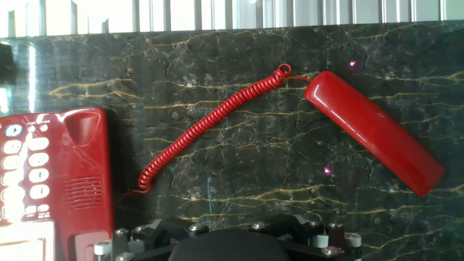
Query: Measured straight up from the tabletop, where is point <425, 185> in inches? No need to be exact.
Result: 1 inch.
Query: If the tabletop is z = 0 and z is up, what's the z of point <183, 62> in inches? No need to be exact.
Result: 0 inches.
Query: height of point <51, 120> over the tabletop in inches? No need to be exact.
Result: 1 inch.
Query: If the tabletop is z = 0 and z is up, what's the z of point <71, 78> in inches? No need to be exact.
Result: 0 inches.
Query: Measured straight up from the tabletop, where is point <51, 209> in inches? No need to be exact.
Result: 2 inches.
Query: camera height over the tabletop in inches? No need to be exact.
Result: 17 inches.
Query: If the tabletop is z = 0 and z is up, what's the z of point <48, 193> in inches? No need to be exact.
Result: 2 inches.
